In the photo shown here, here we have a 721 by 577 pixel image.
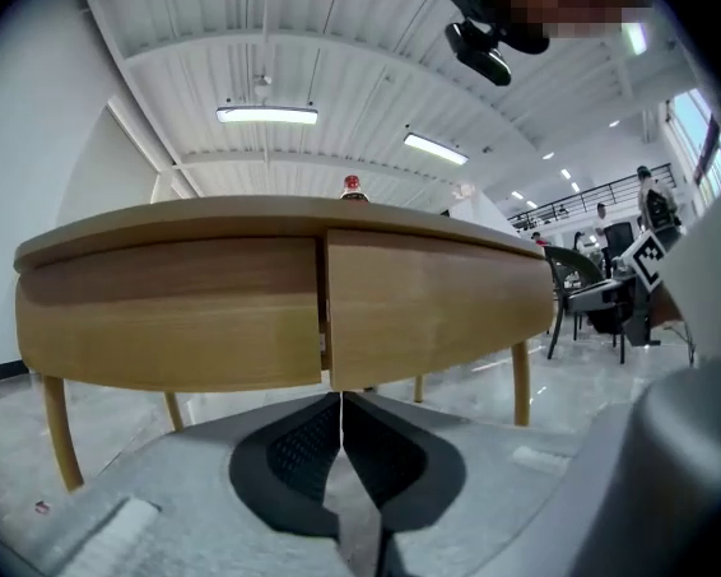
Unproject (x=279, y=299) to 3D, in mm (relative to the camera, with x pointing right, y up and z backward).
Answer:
(-59, -8, -132)

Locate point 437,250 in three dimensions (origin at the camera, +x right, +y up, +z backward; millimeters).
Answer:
(70, 35, -169)

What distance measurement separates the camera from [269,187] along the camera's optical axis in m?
3.672

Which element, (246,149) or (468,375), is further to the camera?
(246,149)

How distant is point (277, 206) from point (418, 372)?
17.2cm

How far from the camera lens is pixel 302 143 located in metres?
2.637

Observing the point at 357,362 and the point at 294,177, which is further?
the point at 294,177

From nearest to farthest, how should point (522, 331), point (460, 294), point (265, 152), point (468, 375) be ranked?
point (460, 294) < point (522, 331) < point (468, 375) < point (265, 152)

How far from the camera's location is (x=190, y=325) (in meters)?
0.108

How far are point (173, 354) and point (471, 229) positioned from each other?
0.278 metres

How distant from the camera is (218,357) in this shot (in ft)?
0.372

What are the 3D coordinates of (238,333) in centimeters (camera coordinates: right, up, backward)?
(-8.7, -3.2, -12.0)

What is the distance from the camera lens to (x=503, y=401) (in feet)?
1.827

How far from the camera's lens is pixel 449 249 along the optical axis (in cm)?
17.4

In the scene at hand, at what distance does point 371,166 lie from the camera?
10.845ft

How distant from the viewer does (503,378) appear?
2.428 ft

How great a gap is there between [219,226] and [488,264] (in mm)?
252

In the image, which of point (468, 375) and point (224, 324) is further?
point (468, 375)

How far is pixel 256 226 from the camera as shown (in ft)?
0.394

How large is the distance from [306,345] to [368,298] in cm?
5.9

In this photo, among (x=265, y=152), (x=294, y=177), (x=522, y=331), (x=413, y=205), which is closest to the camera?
(x=522, y=331)

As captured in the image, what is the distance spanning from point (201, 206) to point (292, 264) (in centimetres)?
7.3
